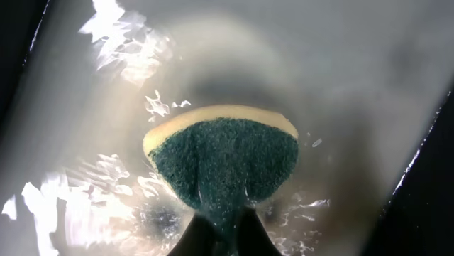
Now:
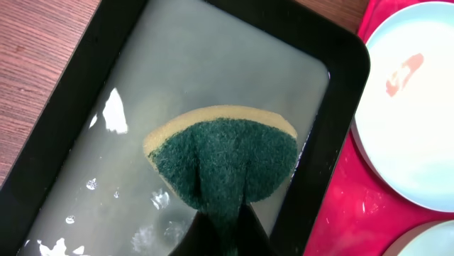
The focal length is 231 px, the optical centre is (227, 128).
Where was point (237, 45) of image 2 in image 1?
out of view
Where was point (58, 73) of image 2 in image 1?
out of view
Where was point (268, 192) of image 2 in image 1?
on the gripper
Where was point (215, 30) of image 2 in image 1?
out of view
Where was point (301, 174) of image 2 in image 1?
[410, 205]
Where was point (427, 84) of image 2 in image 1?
out of view
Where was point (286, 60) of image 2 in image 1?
out of view
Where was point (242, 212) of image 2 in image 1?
on the gripper
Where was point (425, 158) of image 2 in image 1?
out of view
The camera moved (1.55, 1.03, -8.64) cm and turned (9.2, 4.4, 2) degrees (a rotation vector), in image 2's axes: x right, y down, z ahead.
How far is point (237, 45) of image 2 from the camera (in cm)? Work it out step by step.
Same point in image 1: out of view, so can't triangulate
Depth: about 19.7 cm
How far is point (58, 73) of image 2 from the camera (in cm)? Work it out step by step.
Same point in image 1: out of view, so can't triangulate
Depth: about 17.6 cm
